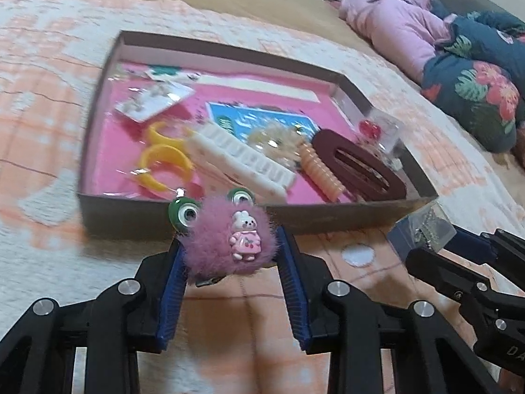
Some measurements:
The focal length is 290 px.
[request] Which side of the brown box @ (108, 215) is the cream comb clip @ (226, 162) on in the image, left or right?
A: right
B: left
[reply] A
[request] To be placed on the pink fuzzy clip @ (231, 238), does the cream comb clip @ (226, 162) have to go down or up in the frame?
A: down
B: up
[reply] A
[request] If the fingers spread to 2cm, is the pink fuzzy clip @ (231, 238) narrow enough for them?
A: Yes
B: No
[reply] B
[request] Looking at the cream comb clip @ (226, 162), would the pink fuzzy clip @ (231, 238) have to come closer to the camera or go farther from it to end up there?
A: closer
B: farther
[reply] B
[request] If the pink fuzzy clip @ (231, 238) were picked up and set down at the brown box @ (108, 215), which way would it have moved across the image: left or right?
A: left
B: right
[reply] A
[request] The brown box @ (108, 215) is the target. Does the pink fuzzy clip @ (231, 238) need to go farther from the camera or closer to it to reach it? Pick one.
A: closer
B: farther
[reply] B
